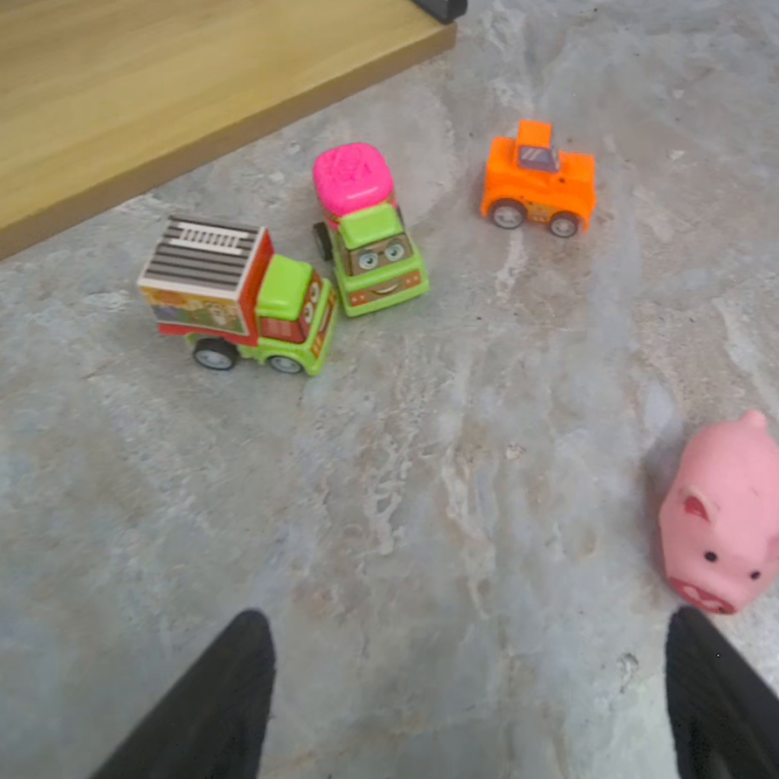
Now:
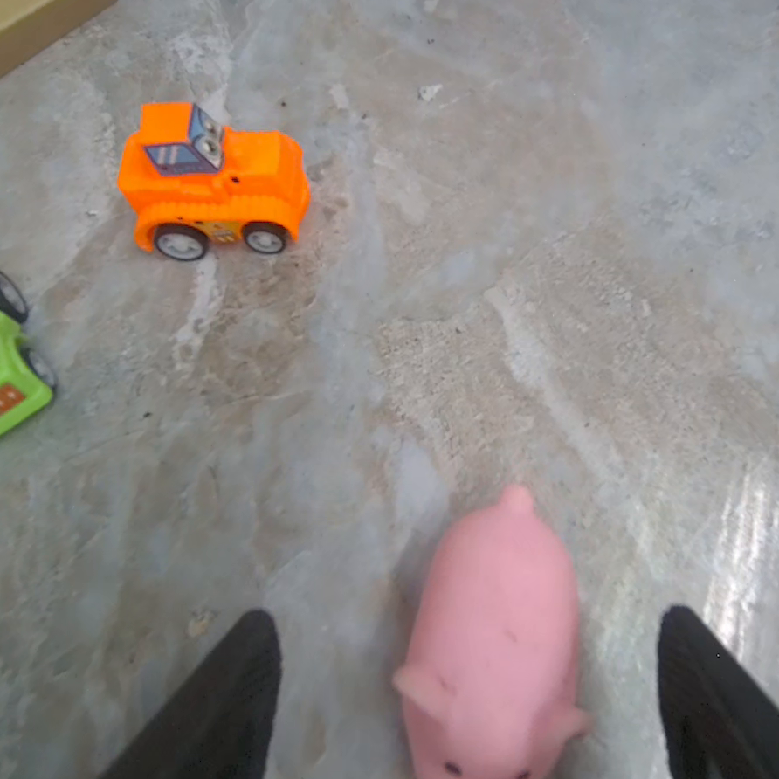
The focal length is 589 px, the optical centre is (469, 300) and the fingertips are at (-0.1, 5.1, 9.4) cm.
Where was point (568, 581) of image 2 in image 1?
out of view
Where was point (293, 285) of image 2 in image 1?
[575, 261]
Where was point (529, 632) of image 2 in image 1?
[767, 493]
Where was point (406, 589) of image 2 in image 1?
[652, 470]
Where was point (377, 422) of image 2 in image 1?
[633, 363]
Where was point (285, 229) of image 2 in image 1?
[580, 222]
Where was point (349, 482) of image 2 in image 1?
[613, 395]
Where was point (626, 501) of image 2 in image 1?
out of view
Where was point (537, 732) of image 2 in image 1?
[770, 548]
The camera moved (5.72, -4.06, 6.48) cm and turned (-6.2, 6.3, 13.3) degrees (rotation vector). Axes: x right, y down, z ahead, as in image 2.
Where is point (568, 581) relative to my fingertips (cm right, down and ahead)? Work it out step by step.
Match in image 1: out of view, so can't triangulate
Estimated depth ≈ 10.8 cm
Right of the camera ≈ 1.8 cm
Down from the camera ≈ 4.8 cm
From the fingertips = (right, down, depth) − fingertips = (1.8, 4.8, 10.8) − (-0.1, 5.1, 9.4) = (1.9, -0.3, 1.4) cm
Would closing now pinch that exact spot? maybe
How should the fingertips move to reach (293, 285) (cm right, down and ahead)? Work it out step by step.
Match in image 1: (575, 261)
Lens distortion: small
Without the rotation = (575, 261) rotated by (6.2, -6.3, -13.3) degrees = (492, 182)
Disparity in x = 492 − 293 = 199 px
Pixels from centre = 492 − 469 = 23 px
Depth = (focal length × move right − pixels from centre × move ahead) ÷ disparity = (589 × 5.72 − 23 × 6.48) ÷ 199 = (3369.08 − 149.04) ÷ 199 = 3220.04 ÷ 199 = 16.2 cm
Right of the camera = (x − centre x) × depth ÷ focal length = (293 − 469) × 16.2 ÷ 589 = -4.8 cm
Down from the camera = (y − centre y) × depth ÷ focal length = (285 − 300) × 16.2 ÷ 589 = -0.4 cm
From the fingertips = (right, down, depth) − fingertips = (-4.8, -0.4, 16.2) − (-0.1, 5.1, 9.4) = (-4.7, -5.5, 6.8) cm
Would closing now pinch that exact spot? no
